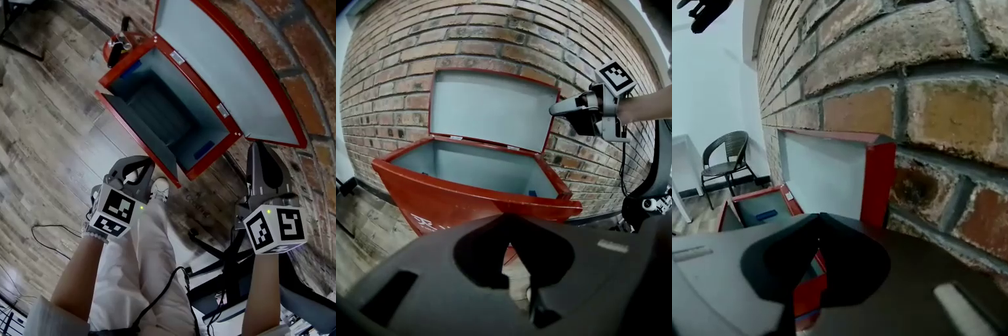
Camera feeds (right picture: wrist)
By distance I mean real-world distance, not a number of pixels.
How long would a straight line from the point at <711, 186> to the point at <747, 82> be?
1.301 metres

What's the z-distance of the point at <898, 196> from the camera?
0.113 metres

Measure how much further back the point at <776, 170> is relative to the point at <909, 198>.
0.667 metres

Which one is closer to the lens, the point at <711, 186> or the point at <747, 82>, in this image?
The point at <747, 82>

How far away does the point at <790, 142> sit from the point where this was shot?
0.317 metres

Camera distance of the point at <906, 64>?
0.069 metres

